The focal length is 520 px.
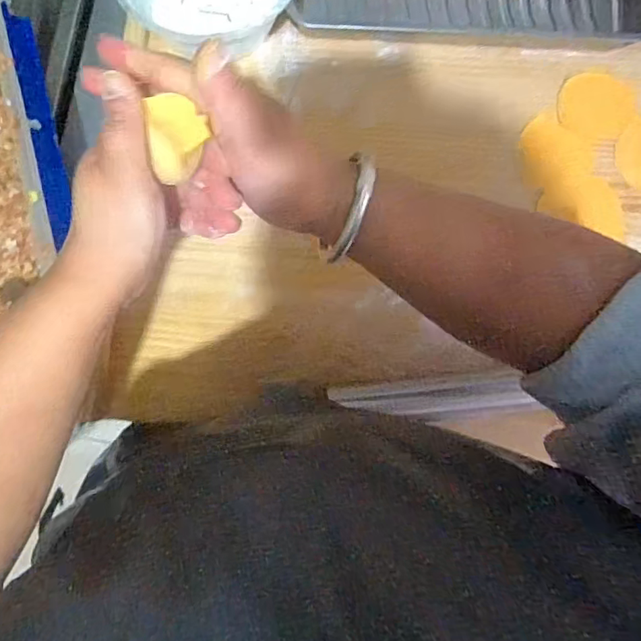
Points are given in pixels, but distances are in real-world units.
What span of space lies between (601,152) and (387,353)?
0.891ft

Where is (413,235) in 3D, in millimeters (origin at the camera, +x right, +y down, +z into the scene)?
(50, -49, 294)

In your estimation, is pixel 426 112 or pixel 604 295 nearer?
pixel 604 295

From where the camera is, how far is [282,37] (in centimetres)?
46.4

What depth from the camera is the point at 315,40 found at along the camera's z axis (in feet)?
1.53

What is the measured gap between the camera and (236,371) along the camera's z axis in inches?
18.45

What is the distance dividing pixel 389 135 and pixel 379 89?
0.05m

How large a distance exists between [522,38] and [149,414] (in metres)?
0.50

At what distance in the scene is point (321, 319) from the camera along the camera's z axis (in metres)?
0.47

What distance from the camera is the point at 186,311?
455 mm

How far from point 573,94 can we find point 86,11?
49.6 cm

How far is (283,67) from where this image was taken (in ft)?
1.53

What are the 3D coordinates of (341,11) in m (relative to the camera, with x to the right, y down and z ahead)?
(0.021, -0.303, 0.471)

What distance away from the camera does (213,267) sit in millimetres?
455

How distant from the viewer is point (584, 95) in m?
0.49

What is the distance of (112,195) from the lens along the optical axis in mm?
224

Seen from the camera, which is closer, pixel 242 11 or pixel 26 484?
pixel 26 484

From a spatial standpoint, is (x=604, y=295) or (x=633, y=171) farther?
(x=633, y=171)

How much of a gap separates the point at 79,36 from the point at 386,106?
332 millimetres

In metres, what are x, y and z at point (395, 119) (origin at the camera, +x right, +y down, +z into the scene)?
(0.069, -0.190, 0.474)

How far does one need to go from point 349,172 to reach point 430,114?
0.26m
